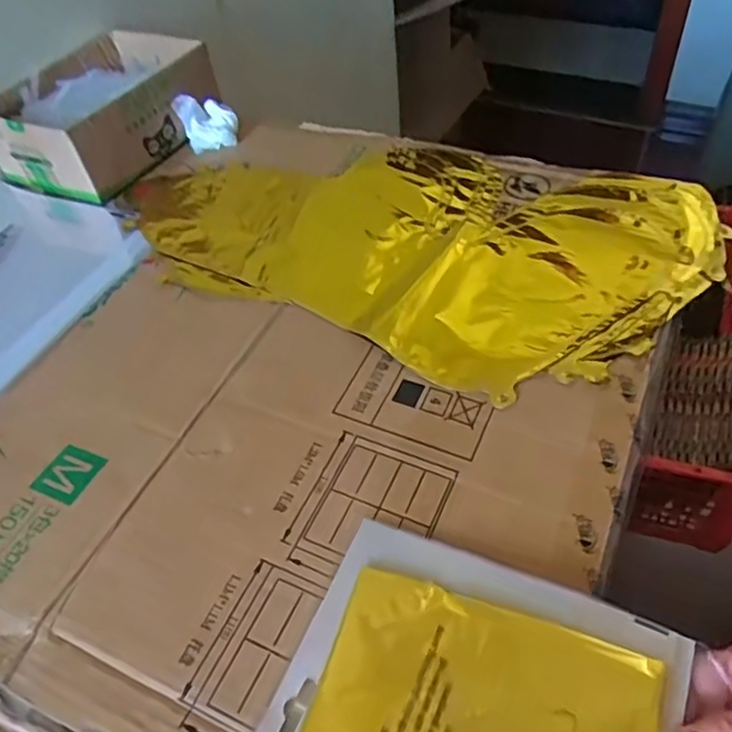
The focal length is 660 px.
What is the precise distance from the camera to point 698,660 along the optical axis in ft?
0.96

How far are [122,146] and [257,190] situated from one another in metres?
0.13

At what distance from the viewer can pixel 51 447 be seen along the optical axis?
41.1 centimetres

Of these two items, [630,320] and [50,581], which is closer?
[50,581]

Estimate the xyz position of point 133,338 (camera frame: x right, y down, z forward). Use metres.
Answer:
(-0.164, -0.020, 0.468)

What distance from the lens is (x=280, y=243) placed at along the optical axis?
20.41 inches

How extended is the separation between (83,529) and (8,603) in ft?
0.16

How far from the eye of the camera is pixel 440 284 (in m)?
0.47

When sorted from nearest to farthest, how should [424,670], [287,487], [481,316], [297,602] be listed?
[424,670]
[297,602]
[287,487]
[481,316]

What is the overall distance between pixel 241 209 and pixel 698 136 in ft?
6.58

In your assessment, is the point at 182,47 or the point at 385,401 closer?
the point at 385,401

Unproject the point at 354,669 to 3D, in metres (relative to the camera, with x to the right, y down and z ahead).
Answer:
(-0.005, 0.136, 0.297)

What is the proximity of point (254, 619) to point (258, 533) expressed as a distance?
0.04 metres

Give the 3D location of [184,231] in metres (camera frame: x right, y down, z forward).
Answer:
(-0.149, -0.111, 0.545)

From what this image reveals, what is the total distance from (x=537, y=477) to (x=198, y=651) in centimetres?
19.8

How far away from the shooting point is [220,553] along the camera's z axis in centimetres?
35.1

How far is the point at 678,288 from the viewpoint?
0.46m

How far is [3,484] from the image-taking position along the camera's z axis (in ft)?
1.29

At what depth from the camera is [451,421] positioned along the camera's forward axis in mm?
397

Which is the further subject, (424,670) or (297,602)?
(297,602)

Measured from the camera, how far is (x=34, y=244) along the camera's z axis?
0.65 meters

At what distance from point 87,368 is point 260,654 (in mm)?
238

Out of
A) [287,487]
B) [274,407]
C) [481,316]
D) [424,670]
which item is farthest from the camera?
[481,316]
